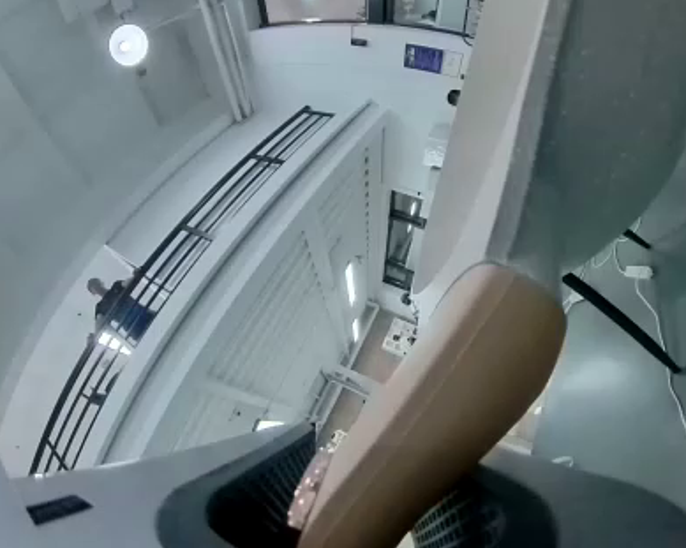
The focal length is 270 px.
the spot at pixel (265, 208) to the spot at pixel (258, 111) straight line (cm)	260
farther from camera (the spot at pixel (258, 111) vs the spot at pixel (265, 208))	spot at pixel (258, 111)
the spot at pixel (233, 125) depth value (cm)	367
the spot at pixel (321, 138) depth (cm)	265
depth of the spot at pixel (297, 311) (cm)	338
distance the spot at pixel (351, 233) to the spot at pixel (321, 138) (cm)	182
